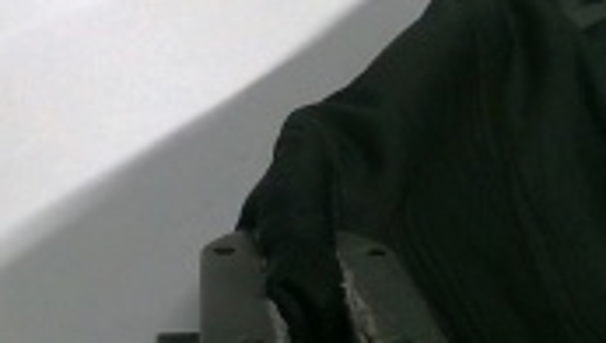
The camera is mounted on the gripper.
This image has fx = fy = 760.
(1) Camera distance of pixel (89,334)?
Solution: 4.9 inches
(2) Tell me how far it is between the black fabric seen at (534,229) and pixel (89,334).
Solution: 4.5 inches
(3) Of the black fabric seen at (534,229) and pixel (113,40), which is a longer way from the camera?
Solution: The black fabric seen at (534,229)
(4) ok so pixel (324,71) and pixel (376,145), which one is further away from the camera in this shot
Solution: Pixel (324,71)
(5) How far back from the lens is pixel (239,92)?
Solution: 7.0 inches
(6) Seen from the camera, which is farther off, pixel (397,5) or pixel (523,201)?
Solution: Pixel (397,5)
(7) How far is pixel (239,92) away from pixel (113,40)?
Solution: 1.3 inches
